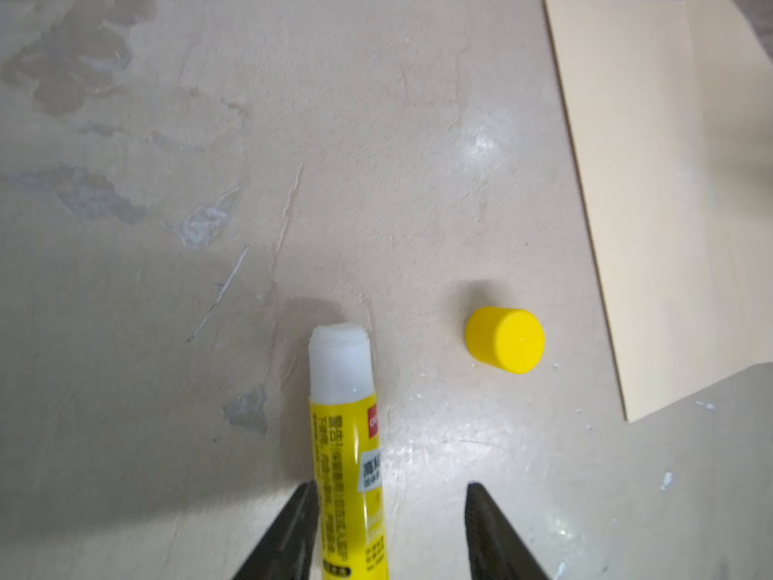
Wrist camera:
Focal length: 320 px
end effector approach offset of the glue stick at (344, 417) = 18 mm.
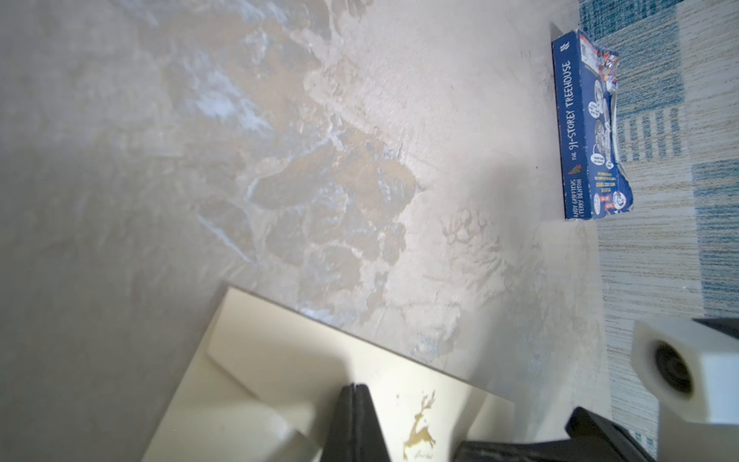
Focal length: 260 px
end effector approach offset of the small gold deer at (422, 435) = 7 mm.
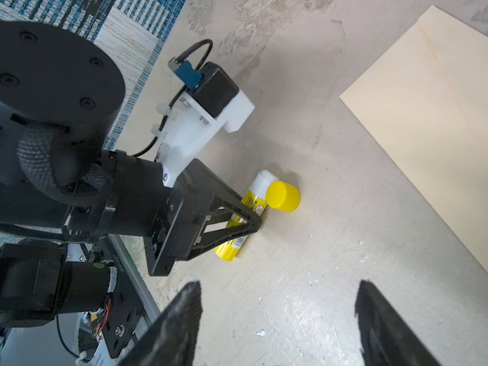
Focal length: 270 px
end effector approach offset of the small yellow cap at (284, 197) = 138 mm.
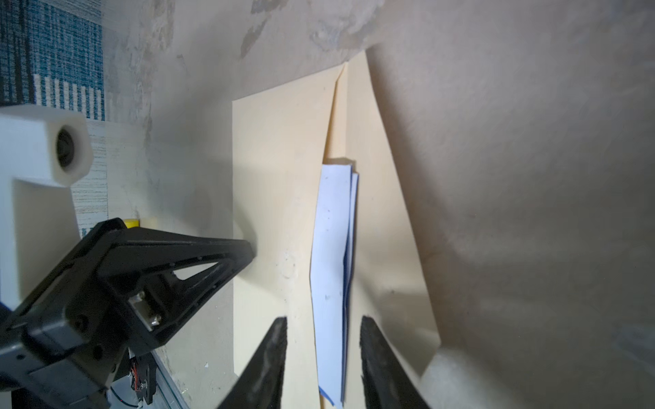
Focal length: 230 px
end effector approach offset of the envelope at (310, 122) = 81 mm.
